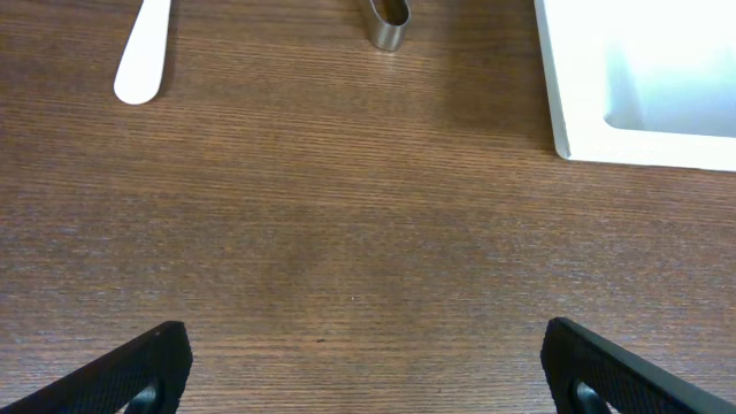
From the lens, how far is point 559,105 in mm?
161

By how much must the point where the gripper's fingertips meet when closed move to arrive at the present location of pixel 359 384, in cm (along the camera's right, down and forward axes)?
(-0.3, 4.3, 6.8)

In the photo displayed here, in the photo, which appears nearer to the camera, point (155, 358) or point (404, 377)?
point (155, 358)

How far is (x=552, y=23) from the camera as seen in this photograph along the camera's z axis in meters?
0.173

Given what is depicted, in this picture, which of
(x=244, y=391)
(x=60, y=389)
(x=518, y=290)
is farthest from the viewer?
(x=518, y=290)

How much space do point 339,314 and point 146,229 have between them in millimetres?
99

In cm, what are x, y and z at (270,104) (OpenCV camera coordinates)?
(-5.3, -5.6, 20.0)

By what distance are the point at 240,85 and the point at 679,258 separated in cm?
25.0

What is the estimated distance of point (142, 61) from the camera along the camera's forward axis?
0.648ft

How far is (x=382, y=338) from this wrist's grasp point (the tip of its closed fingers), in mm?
79

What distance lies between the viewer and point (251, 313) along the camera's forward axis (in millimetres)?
168

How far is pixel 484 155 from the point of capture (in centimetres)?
20.1

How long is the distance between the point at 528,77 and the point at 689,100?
0.098 meters

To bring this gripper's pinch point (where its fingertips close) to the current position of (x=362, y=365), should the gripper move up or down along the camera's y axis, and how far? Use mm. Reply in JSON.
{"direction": "down", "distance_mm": 36}

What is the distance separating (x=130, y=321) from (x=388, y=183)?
0.134 metres

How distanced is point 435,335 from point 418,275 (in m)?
0.028

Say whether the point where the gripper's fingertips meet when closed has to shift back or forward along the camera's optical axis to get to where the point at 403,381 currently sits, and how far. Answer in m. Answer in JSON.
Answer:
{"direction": "forward", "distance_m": 0.069}

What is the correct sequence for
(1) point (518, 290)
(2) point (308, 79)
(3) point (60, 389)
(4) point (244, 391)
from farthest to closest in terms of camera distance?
(2) point (308, 79) → (1) point (518, 290) → (4) point (244, 391) → (3) point (60, 389)

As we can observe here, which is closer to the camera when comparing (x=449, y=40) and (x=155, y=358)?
(x=155, y=358)

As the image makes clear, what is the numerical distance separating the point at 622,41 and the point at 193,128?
0.849 feet

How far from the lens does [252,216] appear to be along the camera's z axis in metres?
0.181

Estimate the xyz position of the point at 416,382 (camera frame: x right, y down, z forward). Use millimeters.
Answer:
(21, 77, 165)

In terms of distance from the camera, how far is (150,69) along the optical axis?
0.644ft

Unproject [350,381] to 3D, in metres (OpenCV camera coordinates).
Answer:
(-0.008, 0.076, 0.163)

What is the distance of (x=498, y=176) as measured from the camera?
19.8cm

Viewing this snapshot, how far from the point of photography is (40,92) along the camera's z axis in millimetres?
191

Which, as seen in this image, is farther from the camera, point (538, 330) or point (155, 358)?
point (538, 330)
